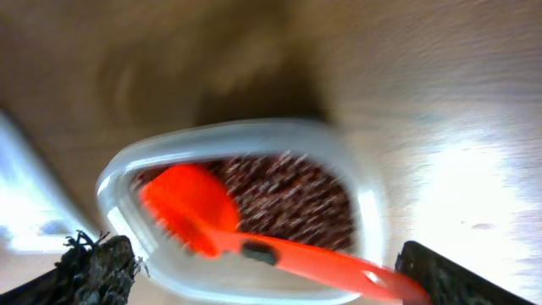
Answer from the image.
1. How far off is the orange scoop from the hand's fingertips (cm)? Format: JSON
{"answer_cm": 7.3}
